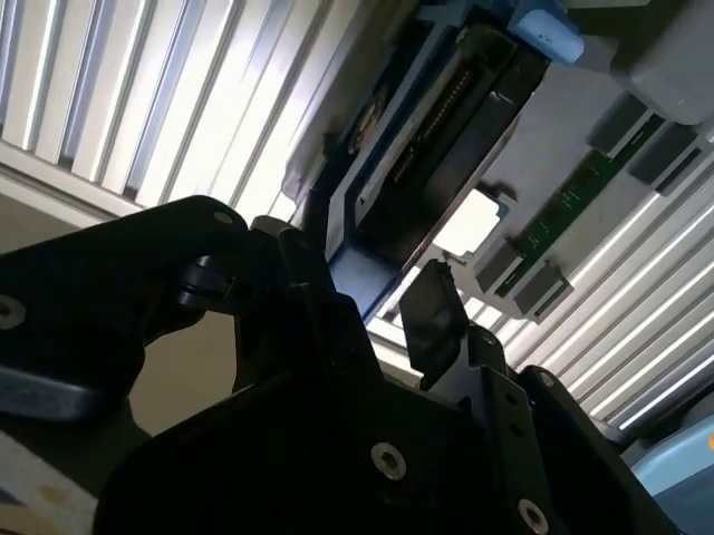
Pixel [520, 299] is 18 mm above the table.
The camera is 265 mm above the table.
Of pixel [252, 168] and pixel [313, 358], pixel [252, 168] is lower.
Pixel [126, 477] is 233 mm above the table.
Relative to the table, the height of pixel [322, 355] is 205 mm.
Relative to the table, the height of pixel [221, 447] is 225 mm.
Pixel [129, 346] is 214 mm above the table.
